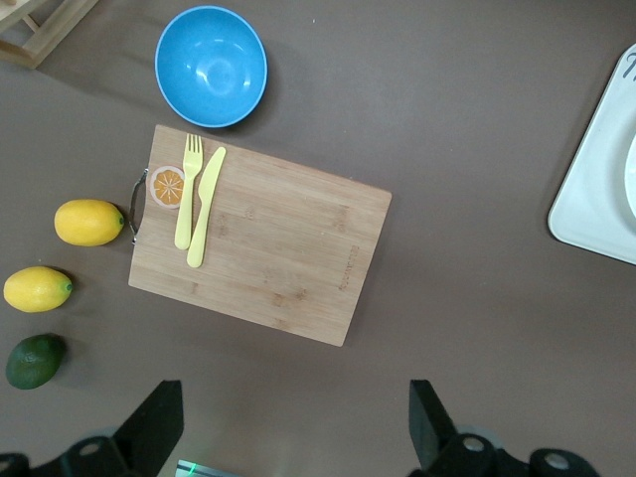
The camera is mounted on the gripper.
Give a pixel on the bamboo board, and its distance along the optical axis in cm. Answer: (261, 244), 54.6 cm
How much distance lies between the surface at (195, 360) and the surface at (234, 276), point to point? Answer: 15.9 cm
How far is the surface at (14, 336) from me, looking through this camera? Answer: 60.8 cm
